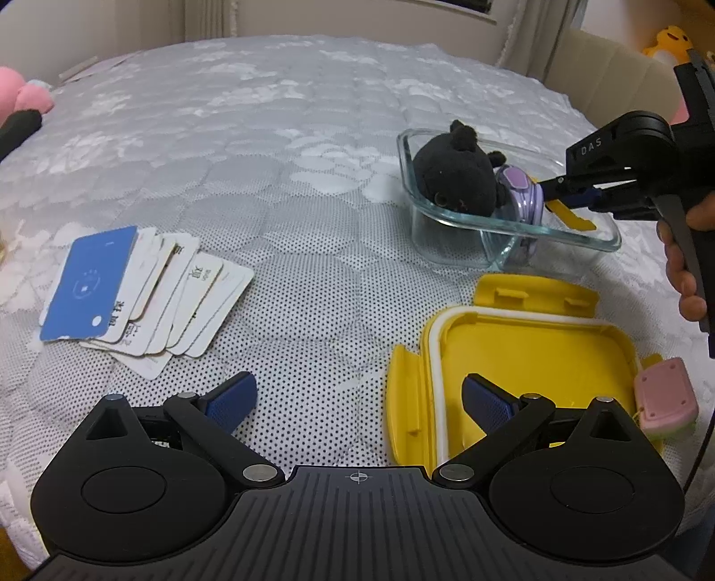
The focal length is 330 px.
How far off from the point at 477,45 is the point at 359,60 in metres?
1.437

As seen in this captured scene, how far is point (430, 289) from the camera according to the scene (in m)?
0.219

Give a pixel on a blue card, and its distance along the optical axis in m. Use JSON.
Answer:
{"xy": [90, 286], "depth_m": 0.172}

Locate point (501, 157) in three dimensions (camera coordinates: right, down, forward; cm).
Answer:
(12.2, -11.6, 24.9)

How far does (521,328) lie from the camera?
0.204m

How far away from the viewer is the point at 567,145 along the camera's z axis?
0.494 meters

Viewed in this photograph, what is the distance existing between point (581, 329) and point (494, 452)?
0.643ft

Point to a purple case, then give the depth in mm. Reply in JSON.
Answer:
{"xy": [521, 190], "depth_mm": 219}

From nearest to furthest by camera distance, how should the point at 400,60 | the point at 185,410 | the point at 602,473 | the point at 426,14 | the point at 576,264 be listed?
the point at 602,473
the point at 185,410
the point at 576,264
the point at 400,60
the point at 426,14

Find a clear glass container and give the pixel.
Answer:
[603,235]

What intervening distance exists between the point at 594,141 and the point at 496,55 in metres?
2.058

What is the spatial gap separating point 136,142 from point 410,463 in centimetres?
44.4

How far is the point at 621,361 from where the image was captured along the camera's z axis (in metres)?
0.195

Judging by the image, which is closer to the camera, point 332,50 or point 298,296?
point 298,296

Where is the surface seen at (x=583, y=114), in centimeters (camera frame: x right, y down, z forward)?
(77.6, -61.5, 83.0)

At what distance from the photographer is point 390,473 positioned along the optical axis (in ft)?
0.203

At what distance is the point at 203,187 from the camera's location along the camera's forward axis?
0.875 ft

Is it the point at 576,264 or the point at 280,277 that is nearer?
the point at 280,277

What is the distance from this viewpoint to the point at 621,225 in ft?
1.104

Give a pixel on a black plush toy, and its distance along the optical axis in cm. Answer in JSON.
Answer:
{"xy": [456, 174], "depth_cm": 20.8}

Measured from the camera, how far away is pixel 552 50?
4.203 feet

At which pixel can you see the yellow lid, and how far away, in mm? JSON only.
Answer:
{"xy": [527, 353], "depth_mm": 192}
